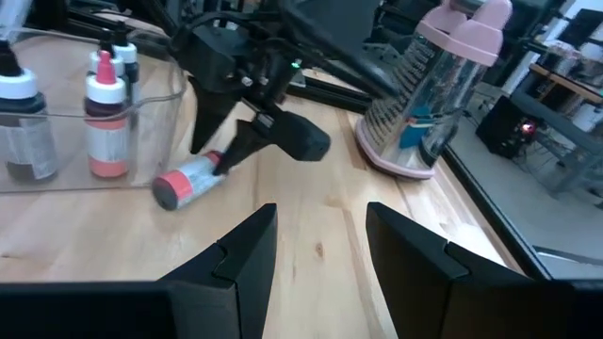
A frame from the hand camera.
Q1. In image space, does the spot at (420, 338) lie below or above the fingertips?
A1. Below.

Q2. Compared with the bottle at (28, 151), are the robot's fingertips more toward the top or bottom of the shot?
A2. Bottom.

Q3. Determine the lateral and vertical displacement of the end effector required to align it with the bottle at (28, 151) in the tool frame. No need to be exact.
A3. Left by 24 cm, down by 2 cm.

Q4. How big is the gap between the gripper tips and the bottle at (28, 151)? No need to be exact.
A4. 28 cm.

